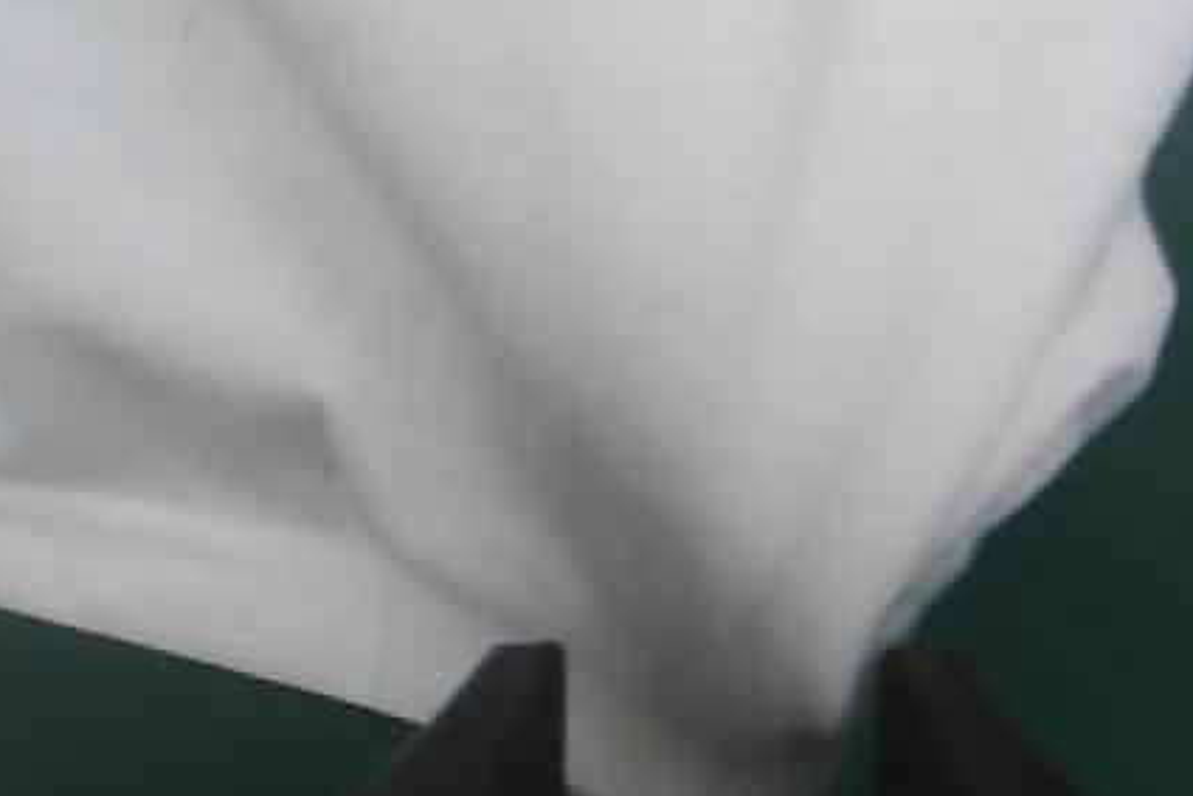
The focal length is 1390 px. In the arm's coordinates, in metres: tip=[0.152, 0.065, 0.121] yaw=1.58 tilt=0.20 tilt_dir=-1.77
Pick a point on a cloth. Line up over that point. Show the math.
Cloth: at (333, 215)
Where the gripper would land: (788, 540)
Error right in the image ≈ -0.053 m
Error up in the image ≈ 0.036 m
Image right, in the arm's axes = (cos(yaw), sin(yaw)) = (cos(1.58), sin(1.58)) = (-0.009, 1.000)
Image up, in the arm's axes = (-sin(yaw), cos(yaw)) = (-1.000, -0.009)
Move = error right × image right + error up × image up = -0.053 × (-0.009, 1.000) + 0.036 × (-1.000, -0.009) = (-0.036, -0.053) m
New position = tip + move = (0.152, 0.065) + (-0.036, -0.053) = (0.116, 0.012) m
Distance to move = √((-0.036)² + (-0.053)²) = 0.064 m
Already lined up (within 0.02 m)? 0.064 ≥ 0.02, so no
